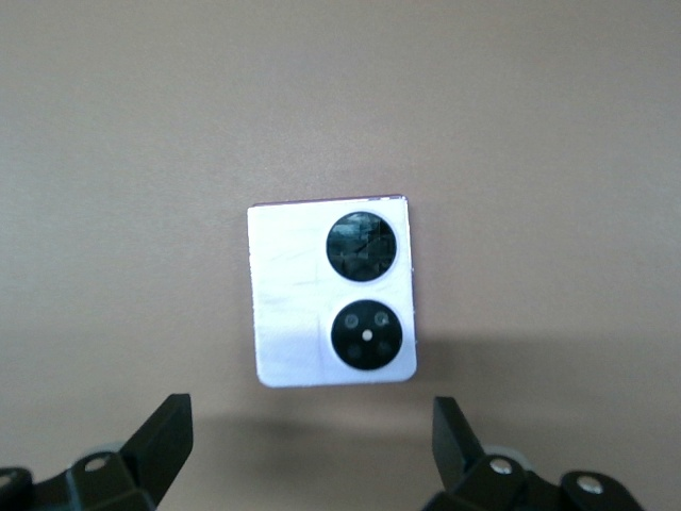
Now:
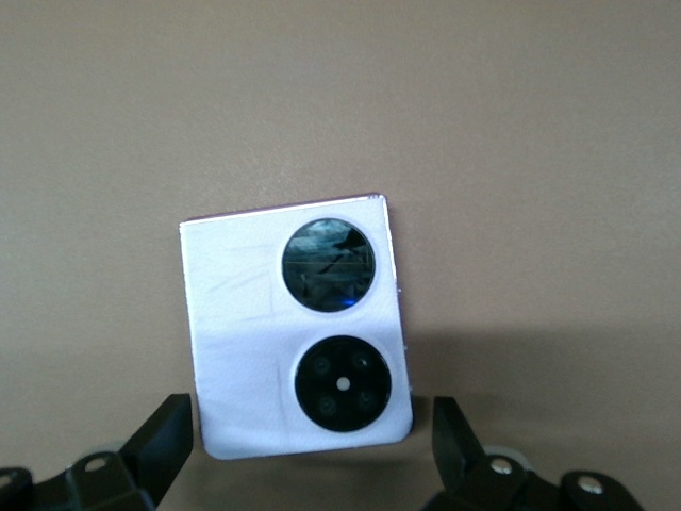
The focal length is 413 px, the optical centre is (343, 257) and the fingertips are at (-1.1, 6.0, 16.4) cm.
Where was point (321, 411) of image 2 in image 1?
[349, 354]
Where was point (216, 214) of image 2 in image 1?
[276, 202]
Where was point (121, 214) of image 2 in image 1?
[196, 197]
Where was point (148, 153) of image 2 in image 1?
[219, 149]
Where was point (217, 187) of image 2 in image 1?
[274, 181]
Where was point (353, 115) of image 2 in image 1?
[383, 127]
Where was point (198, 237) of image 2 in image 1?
[262, 219]
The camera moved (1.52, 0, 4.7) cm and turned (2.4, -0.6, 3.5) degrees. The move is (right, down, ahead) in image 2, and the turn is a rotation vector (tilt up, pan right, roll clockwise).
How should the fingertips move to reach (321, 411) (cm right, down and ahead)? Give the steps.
In image 1: (349, 354)
Lens distortion: small
Corrected for the turn = (349, 354) rotated by (-2.4, 0.6, -3.5) degrees = (360, 372)
Disparity in x = 360 − 321 = 39 px
Pixels from centre = 360 − 343 = 17 px
Depth = (focal length × move right − pixels from centre × move ahead) / disparity = (413 × 1.52 − 17 × 4.7) / 39 = (627.76 − 79.9) / 39 = 547.86 / 39 = 14.0 cm
Right of the camera = (x − centre x) × depth / focal length = (321 − 343) × 14.0 / 413 = -0.7 cm
Down from the camera = (y − centre y) × depth / focal length = (411 − 257) × 14.0 / 413 = 5.2 cm
From the fingertips = (right, down, depth) − fingertips = (-0.7, 5.2, 14.0) − (-1.1, 6.0, 16.4) = (0.4, -0.8, -2.4) cm
Between the fingers? yes
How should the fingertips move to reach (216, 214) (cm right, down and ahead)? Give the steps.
In image 1: (276, 202)
Lens distortion: small
Corrected for the turn = (276, 202) rotated by (-2.4, 0.6, -3.5) degrees = (278, 224)
Disparity in x = 278 − 216 = 62 px
Pixels from centre = 278 − 343 = -65 px
Depth = (focal length × move right − pixels from centre × move ahead) / disparity = (413 × 1.52 − (-65) × 4.7) / 62 = (627.76 − (-305.5)) / 62 = 933.26 / 62 = 15.1 cm
Right of the camera = (x − centre x) × depth / focal length = (216 − 343) × 15.1 / 413 = -4.6 cm
Down from the camera = (y − centre y) × depth / focal length = (214 − 257) × 15.1 / 413 = -1.6 cm
From the fingertips = (right, down, depth) − fingertips = (-4.6, -1.6, 15.1) − (-1.1, 6.0, 16.4) = (-3.5, -7.6, -1.3) cm
Between the fingers? no
